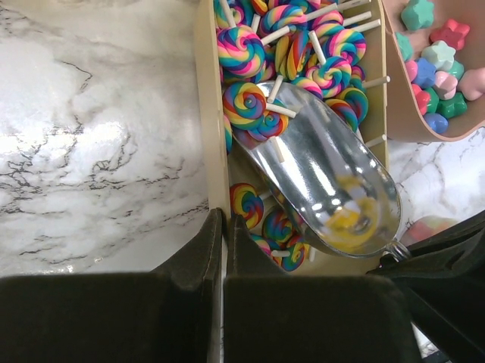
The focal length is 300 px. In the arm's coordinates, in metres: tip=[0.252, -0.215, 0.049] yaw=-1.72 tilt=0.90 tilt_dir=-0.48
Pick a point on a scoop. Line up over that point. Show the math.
Scoop: at (336, 192)
Spot straight below the gripper: (212, 213)
Error right in the image ≈ 0.050 m
Error up in the image ≈ 0.016 m
Image right, in the arm's axes = (cos(yaw), sin(yaw)) = (cos(-1.72), sin(-1.72)) = (-0.149, -0.989)
Image up, in the arm's axes = (-sin(yaw), cos(yaw)) = (0.989, -0.149)
Move = error right * image right + error up * image up = 0.050 * (-0.149, -0.989) + 0.016 * (0.989, -0.149) = (0.008, -0.052) m
Goal = tip + move = (0.252, -0.215) + (0.008, -0.052) = (0.260, -0.267) m
Distance to move = sqrt(0.008^2 + (-0.052)^2) = 0.053 m
Already lined up (within 0.02 m)? 0.053 >= 0.02, so no
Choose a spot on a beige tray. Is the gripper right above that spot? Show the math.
Beige tray: at (221, 175)
Spot straight below the gripper: (212, 213)
Error right in the image ≈ -0.008 m (measured in the arm's xy plane; from this camera angle, the point appears right of the landing spot)
Error up in the image ≈ 0.024 m
Image right, in the arm's axes = (cos(yaw), sin(yaw)) = (cos(-1.72), sin(-1.72)) = (-0.149, -0.989)
Image up, in the arm's axes = (-sin(yaw), cos(yaw)) = (0.989, -0.149)
Move = error right * image right + error up * image up = -0.008 * (-0.149, -0.989) + 0.024 * (0.989, -0.149) = (0.025, 0.004) m
Goal = tip + move = (0.252, -0.215) + (0.025, 0.004) = (0.277, -0.211) m
Distance to move = sqrt(0.025^2 + 0.004^2) = 0.025 m
Lined up (within 0.02 m)? 0.025 >= 0.02, so no
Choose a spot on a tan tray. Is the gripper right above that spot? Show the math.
Tan tray: at (406, 125)
Spot straight below the gripper: (212, 213)
Error right in the image ≈ 0.121 m
Error up in the image ≈ 0.056 m
Image right, in the arm's axes = (cos(yaw), sin(yaw)) = (cos(-1.72), sin(-1.72)) = (-0.149, -0.989)
Image up, in the arm's axes = (-sin(yaw), cos(yaw)) = (0.989, -0.149)
Move = error right * image right + error up * image up = 0.121 * (-0.149, -0.989) + 0.056 * (0.989, -0.149) = (0.037, -0.128) m
Goal = tip + move = (0.252, -0.215) + (0.037, -0.128) = (0.289, -0.343) m
Distance to move = sqrt(0.037^2 + (-0.128)^2) = 0.133 m
Lined up (within 0.02 m)? 0.133 >= 0.02, so no
